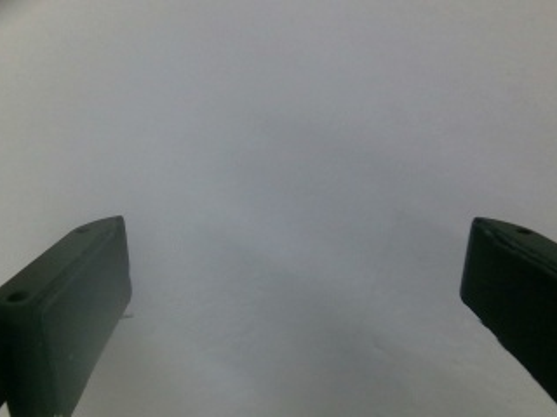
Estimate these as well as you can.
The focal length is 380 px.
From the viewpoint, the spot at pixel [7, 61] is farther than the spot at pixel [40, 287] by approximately 14.7cm.
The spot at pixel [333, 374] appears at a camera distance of 14.0cm.
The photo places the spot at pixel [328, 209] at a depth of 17.3cm.
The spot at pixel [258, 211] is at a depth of 17.0cm.
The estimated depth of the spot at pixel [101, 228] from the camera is 8.4cm.
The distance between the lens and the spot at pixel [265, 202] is 17.3cm.
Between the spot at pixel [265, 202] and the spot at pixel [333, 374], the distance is 7.6cm.
